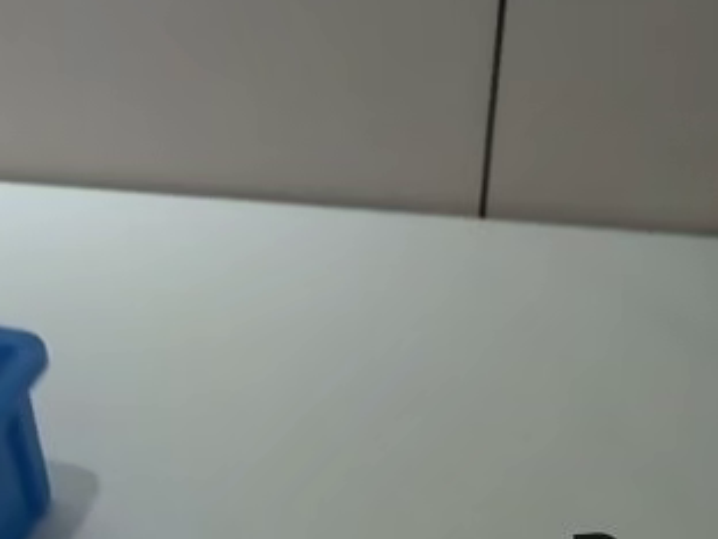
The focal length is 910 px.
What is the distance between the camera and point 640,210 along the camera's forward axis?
1.779 feet

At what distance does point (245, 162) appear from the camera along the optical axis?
56.6cm

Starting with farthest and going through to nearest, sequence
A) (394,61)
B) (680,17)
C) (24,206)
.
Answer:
(24,206), (394,61), (680,17)

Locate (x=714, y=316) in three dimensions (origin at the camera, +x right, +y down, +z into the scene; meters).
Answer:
(0.184, 0.025, 0.467)

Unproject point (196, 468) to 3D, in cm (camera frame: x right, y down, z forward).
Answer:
(-6.7, 8.3, 37.1)

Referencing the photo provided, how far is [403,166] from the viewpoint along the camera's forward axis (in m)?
0.552

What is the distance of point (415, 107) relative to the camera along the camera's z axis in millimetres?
531

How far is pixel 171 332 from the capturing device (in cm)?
45.1

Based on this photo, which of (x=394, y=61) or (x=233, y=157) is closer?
(x=394, y=61)

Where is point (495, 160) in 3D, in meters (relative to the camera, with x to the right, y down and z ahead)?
(0.081, -0.064, 0.540)

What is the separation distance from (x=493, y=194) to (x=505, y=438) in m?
0.202

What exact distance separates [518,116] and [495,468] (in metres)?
0.231

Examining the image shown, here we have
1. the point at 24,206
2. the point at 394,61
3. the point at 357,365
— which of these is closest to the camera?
the point at 357,365

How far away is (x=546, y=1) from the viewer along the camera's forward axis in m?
0.492

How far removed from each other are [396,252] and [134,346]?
0.159 meters

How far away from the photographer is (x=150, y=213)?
1.813ft

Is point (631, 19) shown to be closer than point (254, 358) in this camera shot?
No

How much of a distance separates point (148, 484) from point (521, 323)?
203 mm

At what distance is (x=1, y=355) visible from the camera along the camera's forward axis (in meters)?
0.321

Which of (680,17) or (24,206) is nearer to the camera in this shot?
(680,17)

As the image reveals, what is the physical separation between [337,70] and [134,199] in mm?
149

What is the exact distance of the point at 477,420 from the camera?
15.65 inches

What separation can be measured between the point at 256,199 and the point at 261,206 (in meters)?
0.018
